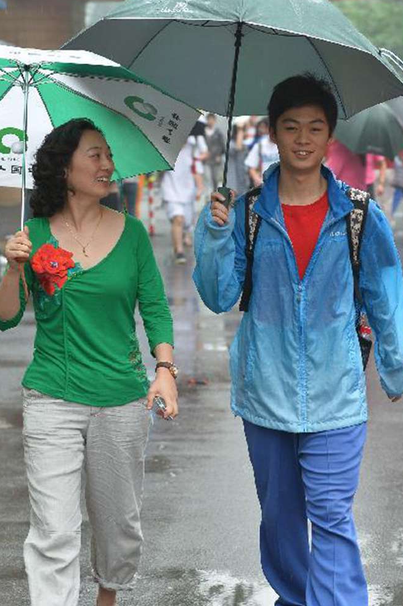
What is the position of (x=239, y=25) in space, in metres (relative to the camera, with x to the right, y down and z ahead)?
(0.12, -0.88, 5.14)

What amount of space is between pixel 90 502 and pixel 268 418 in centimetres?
63

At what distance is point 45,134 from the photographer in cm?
524

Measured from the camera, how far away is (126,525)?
517cm

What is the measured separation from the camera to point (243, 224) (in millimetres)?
5151

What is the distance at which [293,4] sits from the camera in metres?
4.86

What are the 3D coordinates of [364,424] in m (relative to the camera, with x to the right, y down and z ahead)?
(0.53, 0.39, 5.21)

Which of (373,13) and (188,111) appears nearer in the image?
(188,111)

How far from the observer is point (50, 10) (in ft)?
107

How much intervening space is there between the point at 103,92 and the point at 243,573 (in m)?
2.03

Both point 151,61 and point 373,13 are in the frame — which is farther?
point 373,13

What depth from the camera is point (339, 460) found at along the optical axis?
510 centimetres

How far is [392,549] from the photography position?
6.57 metres

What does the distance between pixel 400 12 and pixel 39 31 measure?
26.7 metres

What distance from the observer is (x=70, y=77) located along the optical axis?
5215mm

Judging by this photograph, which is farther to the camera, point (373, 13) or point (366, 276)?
point (373, 13)

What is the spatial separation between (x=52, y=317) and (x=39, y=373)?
0.18 meters

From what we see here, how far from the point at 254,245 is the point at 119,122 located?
23.7 inches

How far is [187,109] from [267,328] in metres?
0.85

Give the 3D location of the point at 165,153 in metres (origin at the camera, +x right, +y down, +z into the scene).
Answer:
(-0.12, -0.49, 5.32)

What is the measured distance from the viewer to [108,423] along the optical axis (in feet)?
16.6
